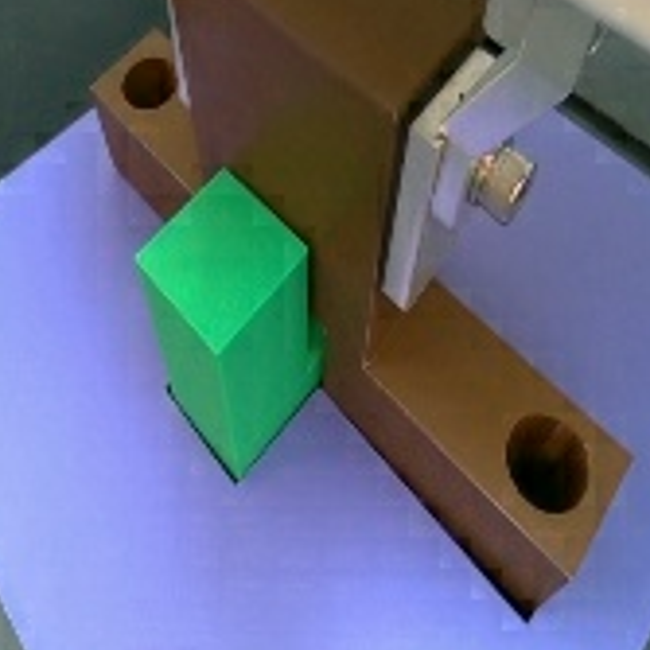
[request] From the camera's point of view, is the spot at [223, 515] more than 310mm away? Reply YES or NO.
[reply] NO
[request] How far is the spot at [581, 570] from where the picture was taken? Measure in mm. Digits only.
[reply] 171
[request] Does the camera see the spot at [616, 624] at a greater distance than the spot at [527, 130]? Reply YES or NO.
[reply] NO
